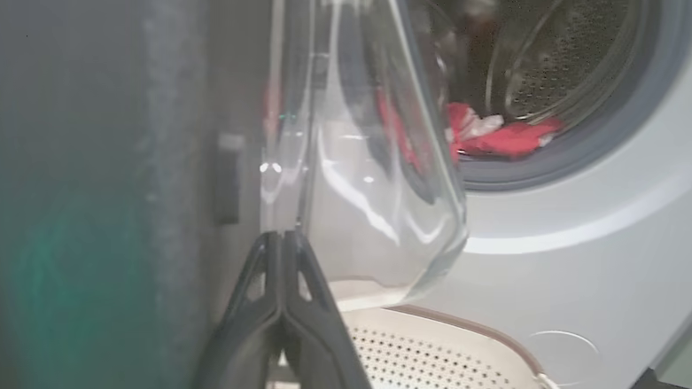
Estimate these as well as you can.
<question>Give me the depth of the point at x=628, y=237. I need it in mm. No need to be exact. Say it as you would aloud.</question>
<answer>five hundred thirty millimetres</answer>
<question>Give me the depth of the point at x=686, y=74. I need it in mm. No need to be exact. Say it as you would aloud.</question>
<answer>four hundred sixty millimetres</answer>
<question>Give me the depth of the point at x=509, y=126. I need it in mm. No need to be exact. Say it as you would aloud.</question>
<answer>five hundred ninety-nine millimetres</answer>
<question>Give me the depth of the point at x=557, y=156. I need it in mm. No need to be exact. Say it as you would aloud.</question>
<answer>five hundred twenty-four millimetres</answer>
<question>Give me the depth of the point at x=622, y=357. I need it in mm. No need to be exact. Say it as you would aloud.</question>
<answer>six hundred nineteen millimetres</answer>
